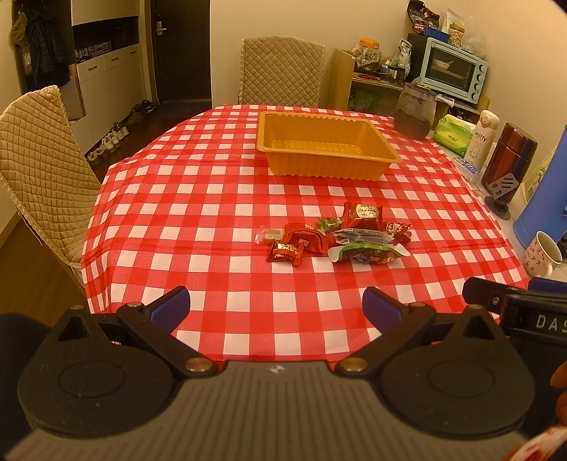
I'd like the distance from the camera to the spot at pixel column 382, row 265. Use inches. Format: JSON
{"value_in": 13.8}
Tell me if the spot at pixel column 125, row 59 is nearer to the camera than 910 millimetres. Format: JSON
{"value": false}
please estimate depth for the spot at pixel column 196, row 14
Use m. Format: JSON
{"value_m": 2.176}
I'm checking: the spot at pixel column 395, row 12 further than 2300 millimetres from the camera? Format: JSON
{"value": false}
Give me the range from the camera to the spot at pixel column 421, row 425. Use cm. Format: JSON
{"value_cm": 3.5}
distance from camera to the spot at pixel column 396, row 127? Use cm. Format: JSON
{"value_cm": 72.0}
